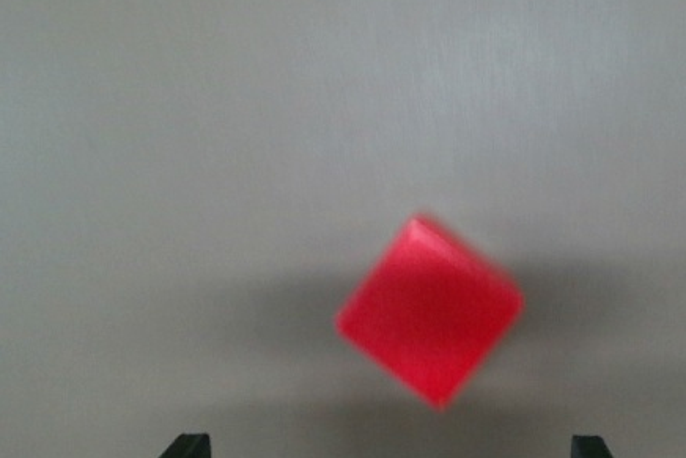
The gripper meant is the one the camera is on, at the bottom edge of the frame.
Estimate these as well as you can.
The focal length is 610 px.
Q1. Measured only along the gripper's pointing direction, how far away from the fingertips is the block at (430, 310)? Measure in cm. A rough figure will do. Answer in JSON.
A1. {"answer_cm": 5}

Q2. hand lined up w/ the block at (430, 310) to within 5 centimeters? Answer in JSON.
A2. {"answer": true}

